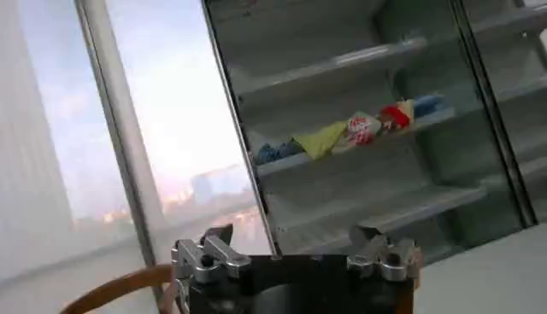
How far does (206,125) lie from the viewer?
1.66m

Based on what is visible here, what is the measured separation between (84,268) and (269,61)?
154.8 cm

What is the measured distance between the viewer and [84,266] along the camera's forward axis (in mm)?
1570

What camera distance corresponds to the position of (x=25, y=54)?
1607 mm

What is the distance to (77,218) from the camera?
158.0 cm

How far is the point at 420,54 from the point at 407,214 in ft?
2.48

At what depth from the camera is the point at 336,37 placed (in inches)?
61.82

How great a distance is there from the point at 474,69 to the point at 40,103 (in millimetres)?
2180

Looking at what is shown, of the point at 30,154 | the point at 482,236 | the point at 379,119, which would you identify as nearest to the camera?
the point at 379,119

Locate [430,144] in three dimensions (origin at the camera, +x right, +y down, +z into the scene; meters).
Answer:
(0.804, -0.082, 1.447)

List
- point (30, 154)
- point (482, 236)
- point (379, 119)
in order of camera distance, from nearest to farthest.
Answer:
point (379, 119) → point (482, 236) → point (30, 154)

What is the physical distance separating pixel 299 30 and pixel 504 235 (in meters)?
1.37

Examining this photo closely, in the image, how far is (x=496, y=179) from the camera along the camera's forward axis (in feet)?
3.74

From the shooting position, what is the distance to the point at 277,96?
1362 mm

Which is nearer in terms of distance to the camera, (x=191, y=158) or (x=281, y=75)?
(x=281, y=75)

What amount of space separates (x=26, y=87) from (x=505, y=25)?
2.51 meters

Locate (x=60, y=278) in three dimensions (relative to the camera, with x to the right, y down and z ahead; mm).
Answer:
(-1190, 657, 1554)

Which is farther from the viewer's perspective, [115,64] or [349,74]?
[115,64]

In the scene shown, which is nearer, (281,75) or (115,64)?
(281,75)

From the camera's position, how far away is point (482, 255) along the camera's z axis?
1.732 feet

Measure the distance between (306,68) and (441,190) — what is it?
2.838 feet

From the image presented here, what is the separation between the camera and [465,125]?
120.4cm

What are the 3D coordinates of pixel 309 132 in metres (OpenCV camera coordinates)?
(0.191, -0.151, 1.523)
